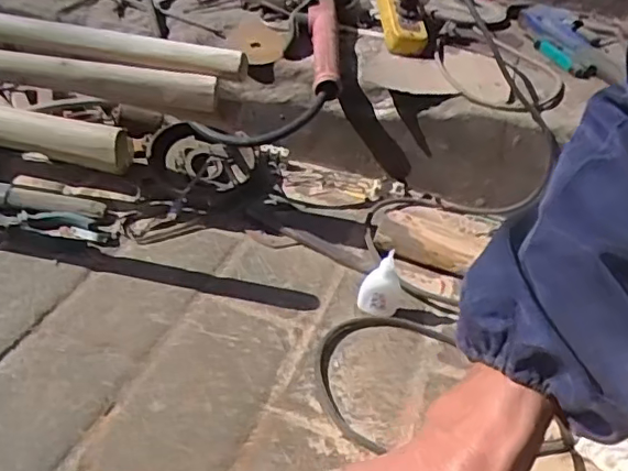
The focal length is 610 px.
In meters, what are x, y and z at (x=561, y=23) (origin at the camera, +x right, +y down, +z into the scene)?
(0.424, -0.364, 1.070)

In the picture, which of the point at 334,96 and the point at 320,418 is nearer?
the point at 320,418

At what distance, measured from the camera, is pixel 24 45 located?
0.738m

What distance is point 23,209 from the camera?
755mm

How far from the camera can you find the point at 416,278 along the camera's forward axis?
76.4cm

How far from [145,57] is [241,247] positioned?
0.824 ft

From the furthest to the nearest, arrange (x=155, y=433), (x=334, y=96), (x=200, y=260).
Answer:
1. (x=334, y=96)
2. (x=200, y=260)
3. (x=155, y=433)

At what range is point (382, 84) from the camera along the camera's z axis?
0.866m

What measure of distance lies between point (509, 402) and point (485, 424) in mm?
16

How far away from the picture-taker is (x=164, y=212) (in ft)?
2.644

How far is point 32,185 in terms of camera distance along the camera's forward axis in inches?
33.12

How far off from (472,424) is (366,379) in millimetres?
302

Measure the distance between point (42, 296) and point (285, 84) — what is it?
465 millimetres

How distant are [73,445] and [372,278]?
0.330 metres

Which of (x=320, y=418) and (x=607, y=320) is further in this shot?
(x=320, y=418)

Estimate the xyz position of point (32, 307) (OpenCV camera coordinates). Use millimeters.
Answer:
(-300, 77, 641)

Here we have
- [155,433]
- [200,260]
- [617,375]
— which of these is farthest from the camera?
[200,260]

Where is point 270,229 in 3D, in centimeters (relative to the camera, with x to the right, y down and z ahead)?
(-5.8, -0.8, 79.8)

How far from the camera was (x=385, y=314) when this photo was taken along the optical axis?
69.1 cm

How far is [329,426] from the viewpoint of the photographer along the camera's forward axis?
56.1cm

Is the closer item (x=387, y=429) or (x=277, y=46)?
(x=387, y=429)

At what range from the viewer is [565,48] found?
100.7cm

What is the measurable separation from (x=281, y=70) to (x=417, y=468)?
0.715m
